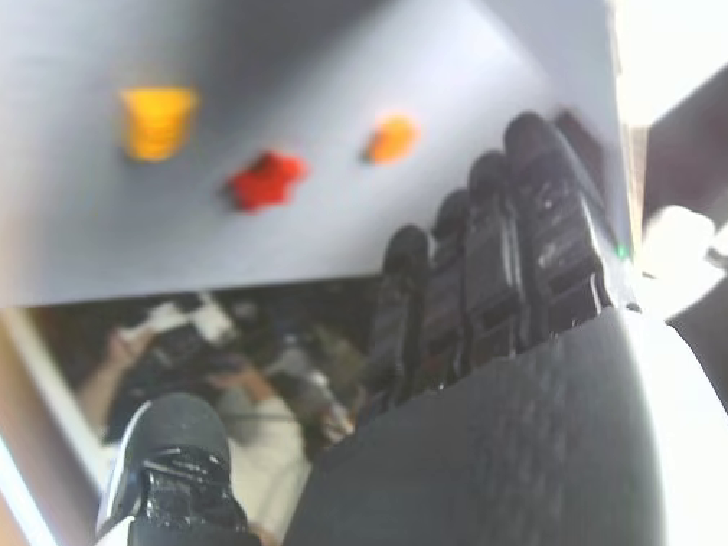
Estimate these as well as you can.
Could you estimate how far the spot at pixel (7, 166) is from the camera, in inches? The camera is 10.1in from the spot at pixel (7, 166).
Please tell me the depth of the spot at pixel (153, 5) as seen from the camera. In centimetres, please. Around 23.1cm.
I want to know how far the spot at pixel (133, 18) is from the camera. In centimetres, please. I'd estimate 23.2cm.
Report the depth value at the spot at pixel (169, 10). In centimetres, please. Somewhere near 23.8cm.
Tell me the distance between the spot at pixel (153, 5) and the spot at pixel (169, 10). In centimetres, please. Best guess: 0.8cm.
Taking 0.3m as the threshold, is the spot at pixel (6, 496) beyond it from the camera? yes
